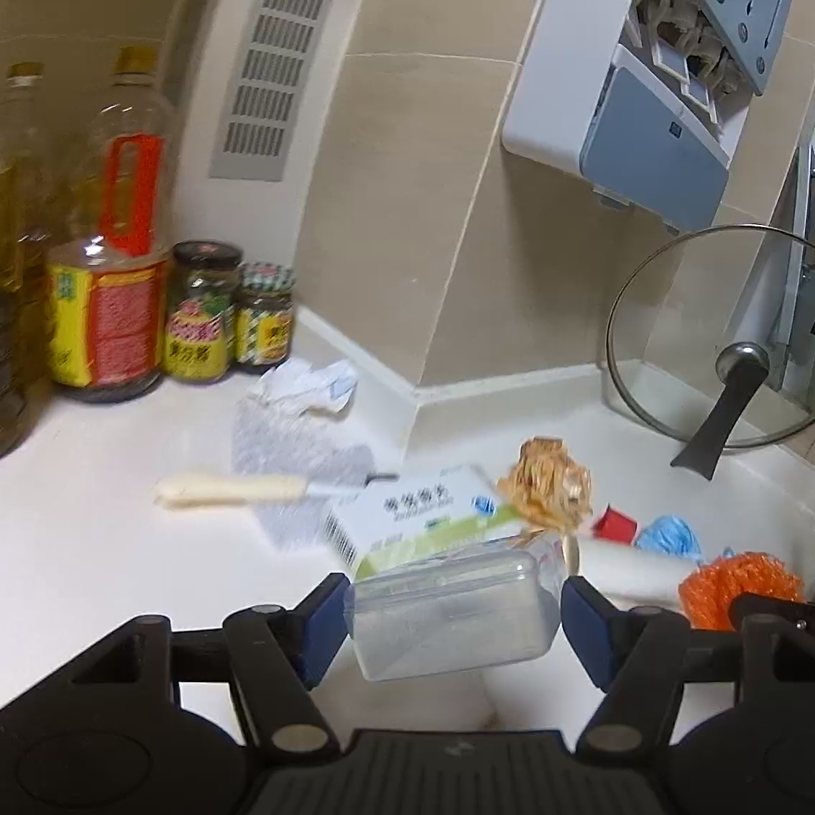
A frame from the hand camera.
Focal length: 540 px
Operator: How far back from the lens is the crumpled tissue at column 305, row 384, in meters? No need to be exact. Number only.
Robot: 0.43
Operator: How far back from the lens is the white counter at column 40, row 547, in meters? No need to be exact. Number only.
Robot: 0.25
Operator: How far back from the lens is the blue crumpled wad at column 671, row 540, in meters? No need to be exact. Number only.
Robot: 0.41
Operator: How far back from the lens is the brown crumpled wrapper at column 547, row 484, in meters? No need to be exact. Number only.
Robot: 0.41
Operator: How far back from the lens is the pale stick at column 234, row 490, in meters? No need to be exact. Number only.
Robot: 0.33
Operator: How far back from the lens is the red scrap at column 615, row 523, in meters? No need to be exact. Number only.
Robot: 0.40
